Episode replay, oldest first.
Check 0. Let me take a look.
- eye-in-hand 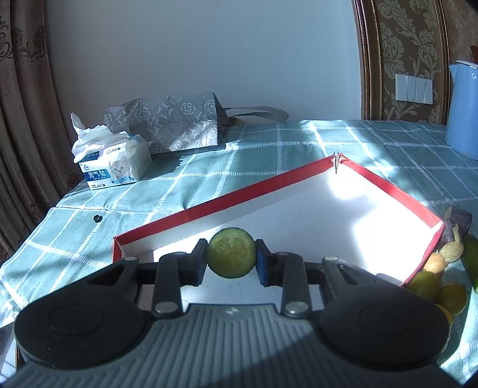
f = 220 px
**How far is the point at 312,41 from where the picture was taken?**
0.559 m

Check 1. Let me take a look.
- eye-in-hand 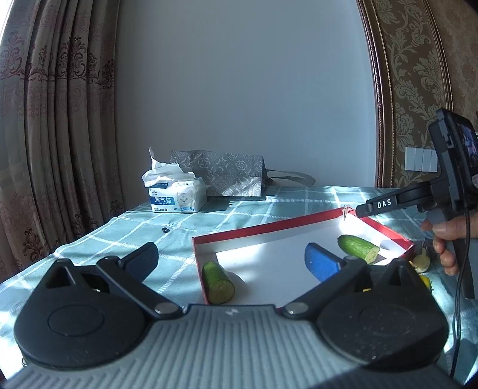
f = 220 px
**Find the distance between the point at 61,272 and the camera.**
0.070 m

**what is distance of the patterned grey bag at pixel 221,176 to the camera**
0.643 m

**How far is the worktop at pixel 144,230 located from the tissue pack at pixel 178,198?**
0.126 m

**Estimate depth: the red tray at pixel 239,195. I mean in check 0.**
0.265 m

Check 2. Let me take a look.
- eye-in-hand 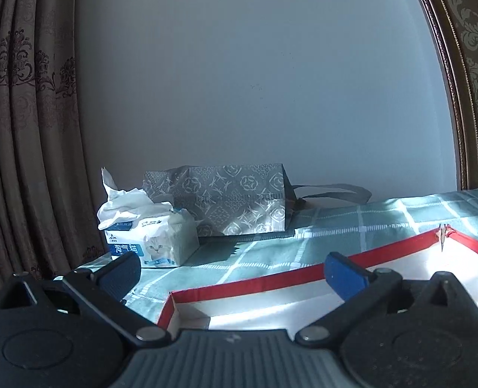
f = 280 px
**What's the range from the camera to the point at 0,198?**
0.631 m

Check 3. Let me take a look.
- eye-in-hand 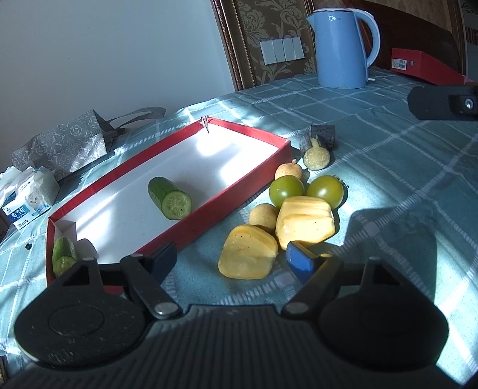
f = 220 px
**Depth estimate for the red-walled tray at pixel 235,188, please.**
0.216 m

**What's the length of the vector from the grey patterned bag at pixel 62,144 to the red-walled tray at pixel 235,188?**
0.475 m

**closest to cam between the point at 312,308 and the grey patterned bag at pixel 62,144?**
the point at 312,308

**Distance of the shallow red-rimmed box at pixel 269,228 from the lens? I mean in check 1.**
0.386 m

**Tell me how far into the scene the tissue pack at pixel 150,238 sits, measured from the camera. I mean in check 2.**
0.402 m

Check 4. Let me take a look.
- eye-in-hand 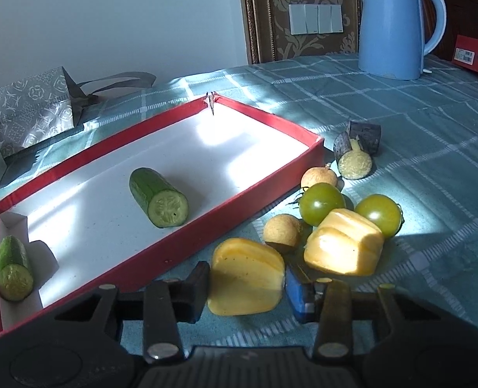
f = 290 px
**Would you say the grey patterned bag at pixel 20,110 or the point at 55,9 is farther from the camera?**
the point at 55,9

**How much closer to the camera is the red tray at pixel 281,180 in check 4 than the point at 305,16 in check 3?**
0.401 m

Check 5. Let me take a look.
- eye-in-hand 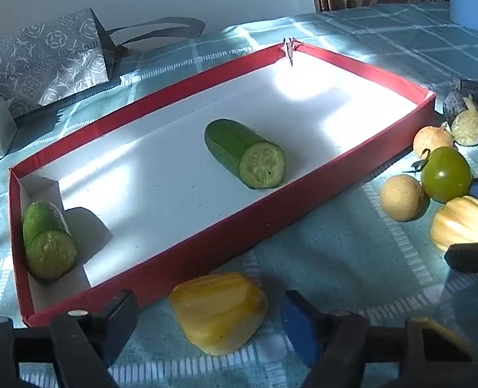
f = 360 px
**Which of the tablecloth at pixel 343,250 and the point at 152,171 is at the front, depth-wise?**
the tablecloth at pixel 343,250

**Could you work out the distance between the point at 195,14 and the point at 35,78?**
0.412 m

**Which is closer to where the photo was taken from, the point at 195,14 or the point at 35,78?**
the point at 35,78

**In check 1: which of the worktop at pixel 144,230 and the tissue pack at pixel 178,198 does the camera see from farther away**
the tissue pack

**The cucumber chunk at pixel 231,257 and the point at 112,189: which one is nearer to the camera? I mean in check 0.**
the cucumber chunk at pixel 231,257

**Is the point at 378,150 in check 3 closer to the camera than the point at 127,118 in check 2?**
yep

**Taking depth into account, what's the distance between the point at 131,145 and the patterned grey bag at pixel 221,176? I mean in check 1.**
0.709 m

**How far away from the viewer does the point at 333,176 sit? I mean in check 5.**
0.213 m

